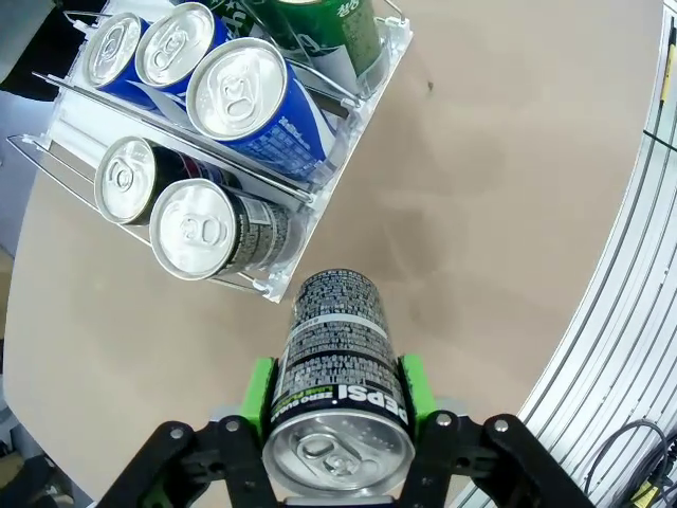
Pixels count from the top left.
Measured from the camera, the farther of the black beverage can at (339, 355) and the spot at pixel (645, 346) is the spot at pixel (645, 346).
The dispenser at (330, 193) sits 29.4 cm from the camera.
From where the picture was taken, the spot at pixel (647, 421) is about 36.0 cm away.
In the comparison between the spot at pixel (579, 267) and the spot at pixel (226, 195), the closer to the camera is the spot at pixel (226, 195).
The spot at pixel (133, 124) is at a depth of 32.6 cm.
